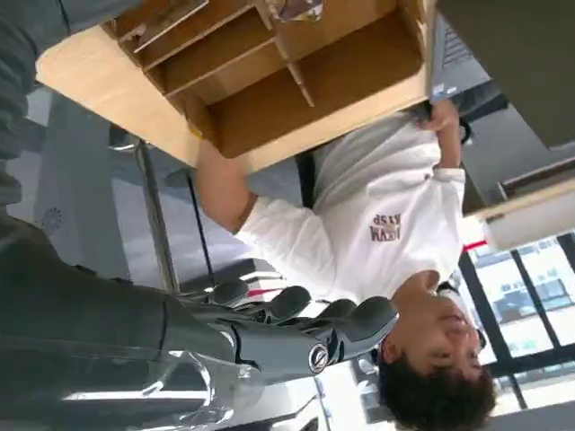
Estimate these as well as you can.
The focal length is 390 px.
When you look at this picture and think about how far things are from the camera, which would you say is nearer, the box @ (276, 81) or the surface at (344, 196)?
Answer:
The box @ (276, 81).
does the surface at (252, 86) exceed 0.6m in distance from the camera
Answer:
No.
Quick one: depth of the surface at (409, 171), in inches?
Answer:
33.3in.
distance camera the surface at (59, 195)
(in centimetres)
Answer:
132.5cm.
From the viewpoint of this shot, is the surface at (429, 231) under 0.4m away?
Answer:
No.
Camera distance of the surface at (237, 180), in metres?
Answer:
0.612m.
